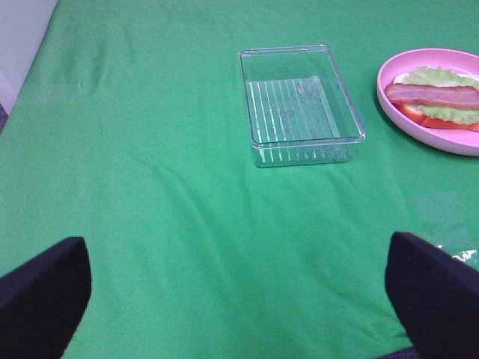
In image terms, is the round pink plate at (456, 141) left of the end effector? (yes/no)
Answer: No.
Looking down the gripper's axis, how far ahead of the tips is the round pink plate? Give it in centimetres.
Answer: 32.2 cm in the pointing direction.
